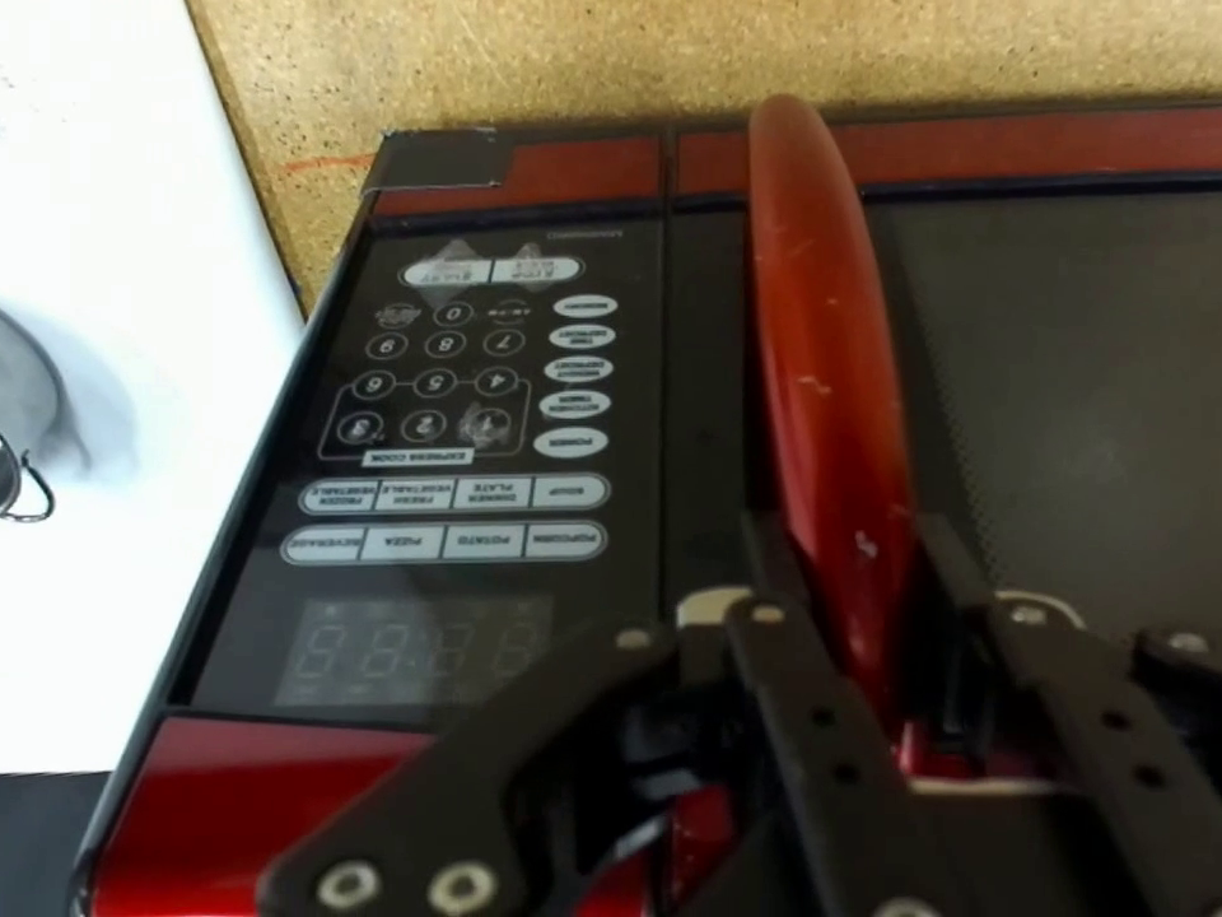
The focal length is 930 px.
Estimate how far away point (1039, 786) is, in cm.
10.0
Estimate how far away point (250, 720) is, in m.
0.17
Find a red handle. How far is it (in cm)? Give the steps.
Location: (822, 343)
Endpoints: (769, 424), (902, 403)
Size in pixels = √((902 − 769)² + (424 − 403)²) = 135 px
Actual size ≈ 2.4 cm
Depth = focal length × actual size ÷ size in pixels = 930 × 2.4 ÷ 135 = 16.5 cm
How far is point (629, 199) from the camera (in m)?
0.29
